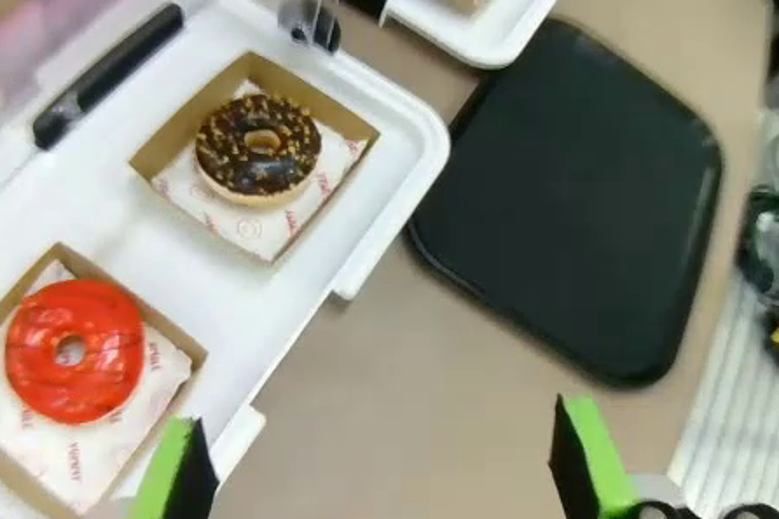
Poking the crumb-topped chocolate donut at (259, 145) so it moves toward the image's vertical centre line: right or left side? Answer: left
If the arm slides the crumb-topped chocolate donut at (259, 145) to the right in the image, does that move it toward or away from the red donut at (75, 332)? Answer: away from
